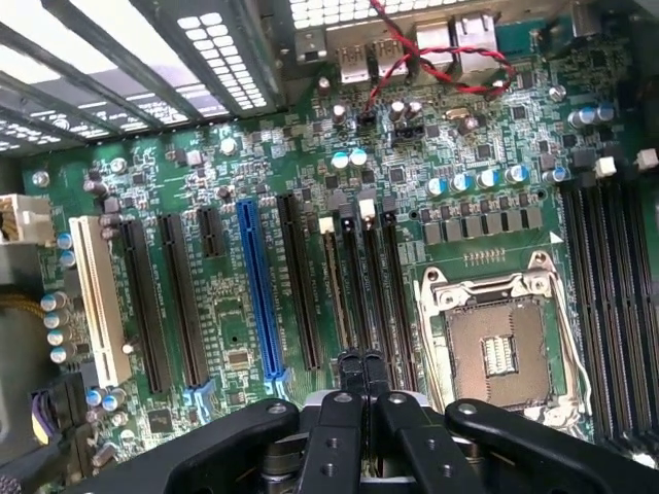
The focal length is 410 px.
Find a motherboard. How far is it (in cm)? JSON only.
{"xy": [228, 254], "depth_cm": 21.1}
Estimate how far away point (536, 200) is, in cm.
20.6
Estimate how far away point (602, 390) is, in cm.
20.7
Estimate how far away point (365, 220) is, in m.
0.196
